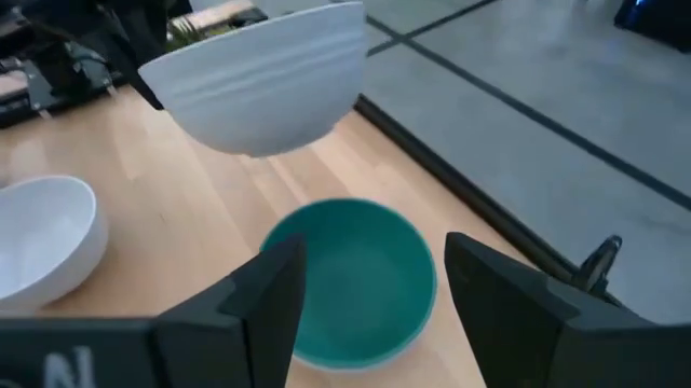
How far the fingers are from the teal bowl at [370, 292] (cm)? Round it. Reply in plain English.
The separation between the fingertips and the teal bowl measures 24 centimetres.
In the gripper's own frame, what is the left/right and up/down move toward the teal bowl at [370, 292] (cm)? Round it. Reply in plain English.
The alignment correction needed for the teal bowl at [370, 292] in the end effector's frame is 2 centimetres to the right and 15 centimetres down.
